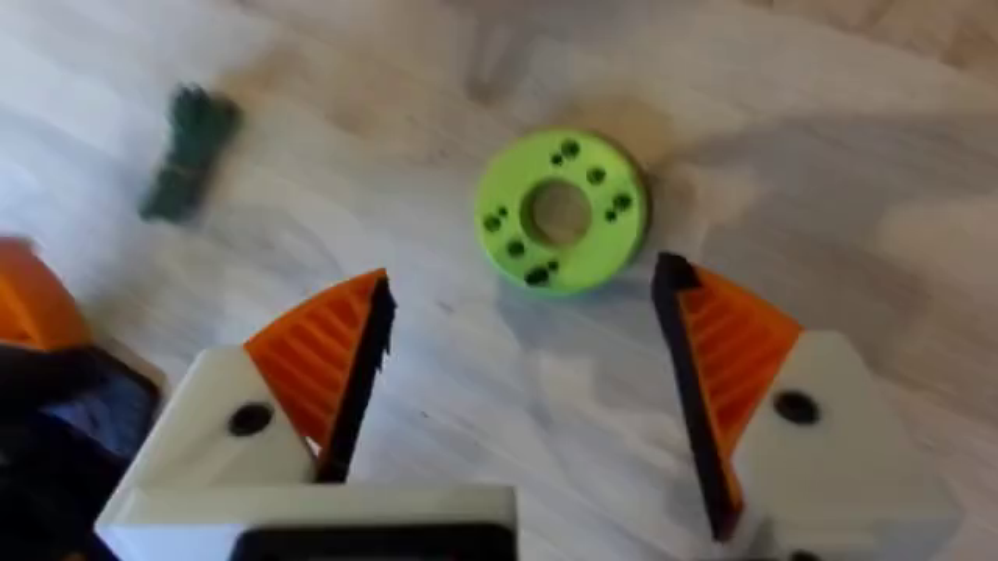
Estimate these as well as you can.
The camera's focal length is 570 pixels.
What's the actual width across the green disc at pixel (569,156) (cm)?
about 9.1 centimetres
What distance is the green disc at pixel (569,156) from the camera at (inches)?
about 11.7 inches
